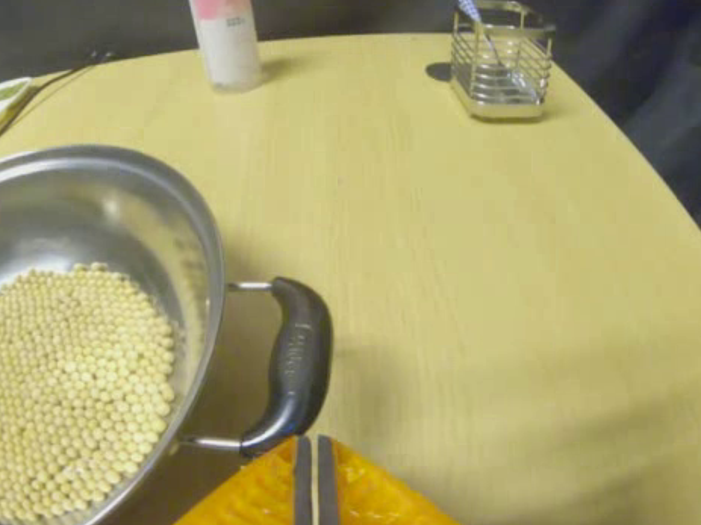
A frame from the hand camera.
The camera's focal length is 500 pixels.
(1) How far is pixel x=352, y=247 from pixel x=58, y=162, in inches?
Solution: 7.7in.
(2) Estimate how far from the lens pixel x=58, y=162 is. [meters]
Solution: 0.257m.
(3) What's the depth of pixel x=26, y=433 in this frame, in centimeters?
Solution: 19.3cm.
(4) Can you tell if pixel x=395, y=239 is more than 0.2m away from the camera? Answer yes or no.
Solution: Yes.
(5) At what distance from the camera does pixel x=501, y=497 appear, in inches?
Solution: 7.2in.
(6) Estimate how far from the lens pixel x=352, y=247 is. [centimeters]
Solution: 29.9cm.
